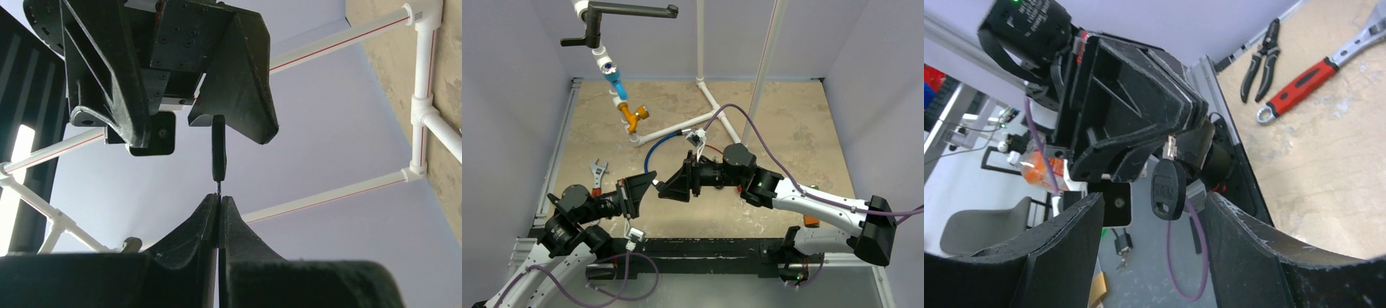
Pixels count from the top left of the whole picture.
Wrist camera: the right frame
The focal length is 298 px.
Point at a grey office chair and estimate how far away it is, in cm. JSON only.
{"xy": [976, 230], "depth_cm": 223.8}
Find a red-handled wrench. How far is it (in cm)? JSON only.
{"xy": [1333, 63], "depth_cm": 41.9}
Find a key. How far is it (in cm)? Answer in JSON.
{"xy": [1166, 190], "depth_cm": 14.0}
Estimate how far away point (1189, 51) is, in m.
0.655
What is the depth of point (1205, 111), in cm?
13.0
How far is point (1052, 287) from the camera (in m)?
0.076
